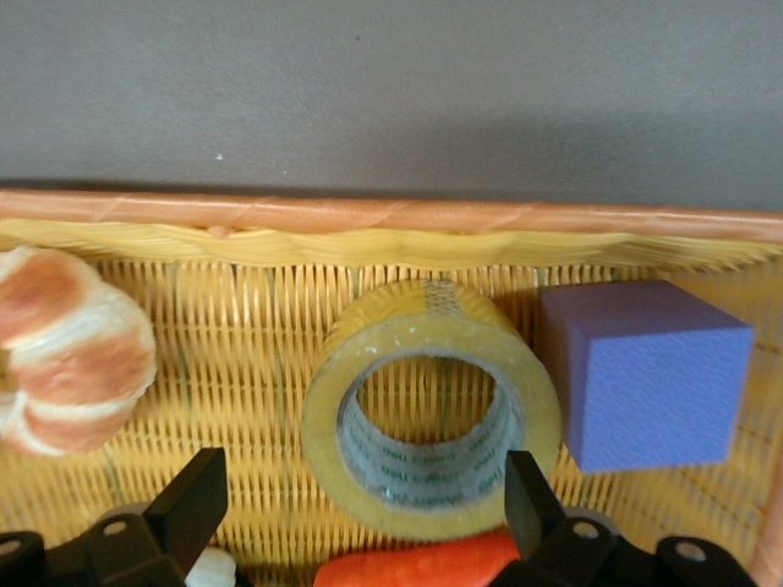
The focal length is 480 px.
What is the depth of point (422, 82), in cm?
20.7
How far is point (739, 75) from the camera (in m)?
0.208
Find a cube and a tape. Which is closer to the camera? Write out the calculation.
Cube: pixel (644, 372), depth ~ 17.6 cm
Tape: pixel (427, 410), depth ~ 25.5 cm
Comparison: 17.6 < 25.5
Closer: cube
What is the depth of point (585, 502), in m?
0.275
